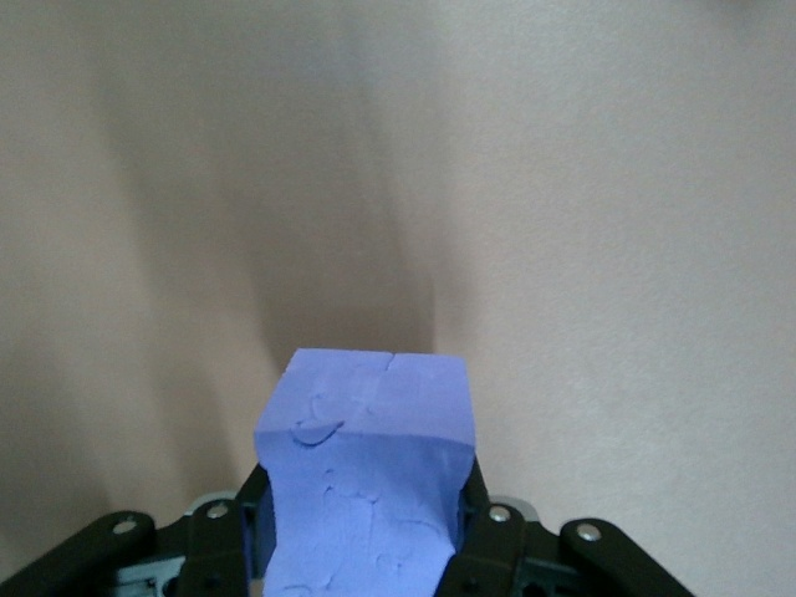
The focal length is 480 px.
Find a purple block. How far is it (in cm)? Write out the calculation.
Location: (366, 434)
Endpoints: (269, 473), (468, 473)
Size in the image = 468 - 269 = 199 px
True size ~ 5.2 cm
Distance = focal length * true size / size in the image = 480 * 5.2 / 199 = 12.5 cm
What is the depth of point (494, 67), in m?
0.189
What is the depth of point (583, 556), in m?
0.099
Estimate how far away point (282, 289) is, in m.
0.217
